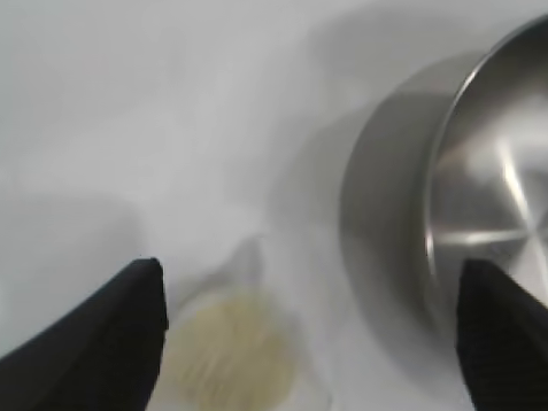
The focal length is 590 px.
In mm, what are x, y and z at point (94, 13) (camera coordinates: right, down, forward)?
(-91, -98, 305)

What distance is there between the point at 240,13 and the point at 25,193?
143 mm

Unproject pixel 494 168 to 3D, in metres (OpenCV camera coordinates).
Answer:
(0.127, -0.021, 0.334)

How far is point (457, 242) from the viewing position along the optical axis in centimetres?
32.6

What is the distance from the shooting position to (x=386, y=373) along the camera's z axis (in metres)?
0.318

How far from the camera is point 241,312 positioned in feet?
0.997

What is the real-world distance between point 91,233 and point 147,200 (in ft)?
0.099

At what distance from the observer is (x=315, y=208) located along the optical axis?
318 millimetres

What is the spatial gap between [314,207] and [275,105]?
0.195 ft

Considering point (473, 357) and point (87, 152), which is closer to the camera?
point (473, 357)

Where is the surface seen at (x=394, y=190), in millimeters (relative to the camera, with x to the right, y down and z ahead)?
(68, -9, 329)

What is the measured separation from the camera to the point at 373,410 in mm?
315

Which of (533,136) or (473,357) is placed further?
(533,136)

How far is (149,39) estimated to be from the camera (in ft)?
1.016

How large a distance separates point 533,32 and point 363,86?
4.07 inches

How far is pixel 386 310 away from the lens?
32.1 cm

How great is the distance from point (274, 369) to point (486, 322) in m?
0.216

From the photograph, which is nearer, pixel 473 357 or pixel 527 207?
pixel 473 357

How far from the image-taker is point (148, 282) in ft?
0.369

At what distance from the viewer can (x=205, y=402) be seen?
0.970ft
